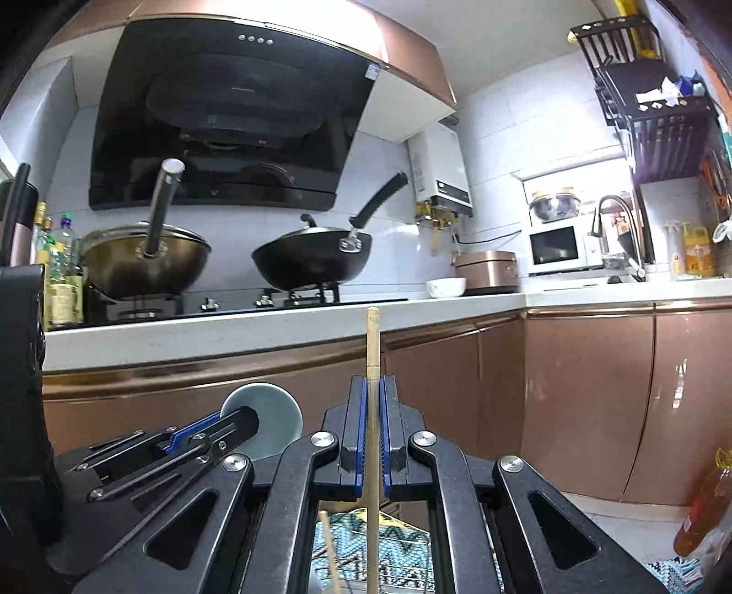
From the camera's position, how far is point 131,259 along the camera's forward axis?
362 mm

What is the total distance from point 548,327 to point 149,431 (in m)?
0.984

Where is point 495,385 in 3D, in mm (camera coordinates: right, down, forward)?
(334, 202, 699)

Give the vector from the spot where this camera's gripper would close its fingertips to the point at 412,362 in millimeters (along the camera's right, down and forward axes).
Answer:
(72, 57, 375)

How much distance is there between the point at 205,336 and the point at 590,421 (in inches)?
39.40

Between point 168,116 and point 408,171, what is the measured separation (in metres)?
1.174

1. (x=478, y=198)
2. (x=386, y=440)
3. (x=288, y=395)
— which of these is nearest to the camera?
(x=386, y=440)

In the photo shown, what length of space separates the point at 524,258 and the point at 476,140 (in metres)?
0.809

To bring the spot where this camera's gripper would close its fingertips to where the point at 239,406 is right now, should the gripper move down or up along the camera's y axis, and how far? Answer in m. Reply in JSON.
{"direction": "down", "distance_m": 0.020}

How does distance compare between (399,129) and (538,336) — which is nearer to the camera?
(538,336)

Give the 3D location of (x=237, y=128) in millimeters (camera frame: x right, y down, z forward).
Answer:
(-380, -516, 606)

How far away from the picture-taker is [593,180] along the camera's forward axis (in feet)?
3.207

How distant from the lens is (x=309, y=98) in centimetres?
66.6

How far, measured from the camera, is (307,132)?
0.742 metres

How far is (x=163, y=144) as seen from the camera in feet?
1.743

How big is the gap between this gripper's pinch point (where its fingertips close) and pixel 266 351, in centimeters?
25.4

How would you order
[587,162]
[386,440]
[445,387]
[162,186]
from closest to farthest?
[386,440] < [162,186] < [445,387] < [587,162]

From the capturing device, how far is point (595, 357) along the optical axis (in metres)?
0.637

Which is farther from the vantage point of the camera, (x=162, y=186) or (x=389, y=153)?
(x=389, y=153)

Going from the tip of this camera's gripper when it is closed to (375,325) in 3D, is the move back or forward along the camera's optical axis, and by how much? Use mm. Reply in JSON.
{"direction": "forward", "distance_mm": 19}

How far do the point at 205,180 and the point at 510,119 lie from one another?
1616mm

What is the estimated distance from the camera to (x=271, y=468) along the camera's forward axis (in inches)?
2.73

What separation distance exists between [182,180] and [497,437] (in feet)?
4.002

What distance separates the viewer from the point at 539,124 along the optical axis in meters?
1.113

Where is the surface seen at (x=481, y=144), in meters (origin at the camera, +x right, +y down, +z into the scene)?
(0.667, -1.024, 1.421)

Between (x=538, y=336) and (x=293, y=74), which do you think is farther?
(x=538, y=336)

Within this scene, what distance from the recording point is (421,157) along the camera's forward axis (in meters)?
1.276
